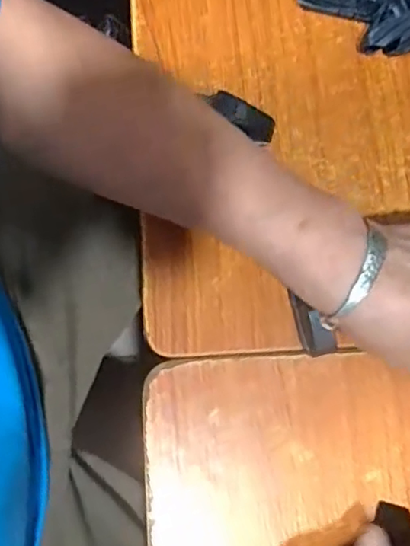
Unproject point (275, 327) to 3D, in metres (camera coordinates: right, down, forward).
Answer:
(0.043, 0.032, 0.354)

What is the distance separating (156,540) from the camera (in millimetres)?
327

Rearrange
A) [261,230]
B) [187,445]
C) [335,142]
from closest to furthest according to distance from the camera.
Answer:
[261,230]
[187,445]
[335,142]

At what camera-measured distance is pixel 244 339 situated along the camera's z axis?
1.157ft

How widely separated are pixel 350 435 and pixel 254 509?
7.1 cm

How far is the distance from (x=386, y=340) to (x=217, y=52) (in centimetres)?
22.5

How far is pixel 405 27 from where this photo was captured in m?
0.38

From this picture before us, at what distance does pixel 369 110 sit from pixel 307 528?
10.57 inches

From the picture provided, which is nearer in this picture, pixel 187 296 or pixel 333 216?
pixel 333 216

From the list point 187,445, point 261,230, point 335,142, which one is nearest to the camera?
point 261,230

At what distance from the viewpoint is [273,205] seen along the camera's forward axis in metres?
0.28

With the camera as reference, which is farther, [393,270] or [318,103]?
[318,103]

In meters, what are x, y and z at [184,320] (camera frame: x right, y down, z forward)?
(-0.012, 0.028, 0.352)

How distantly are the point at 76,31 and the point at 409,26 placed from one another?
237mm

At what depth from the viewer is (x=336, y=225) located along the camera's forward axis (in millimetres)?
285

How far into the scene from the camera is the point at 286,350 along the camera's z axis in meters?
0.35

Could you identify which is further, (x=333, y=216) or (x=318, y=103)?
(x=318, y=103)

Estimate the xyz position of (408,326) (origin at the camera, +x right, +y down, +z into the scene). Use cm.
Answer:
(10.0, 2.6, 28.7)

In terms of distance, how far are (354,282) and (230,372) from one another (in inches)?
4.07

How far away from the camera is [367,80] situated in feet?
1.30

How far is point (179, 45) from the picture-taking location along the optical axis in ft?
1.28

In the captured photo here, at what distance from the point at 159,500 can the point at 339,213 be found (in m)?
0.19

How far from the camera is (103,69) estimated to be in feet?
0.85
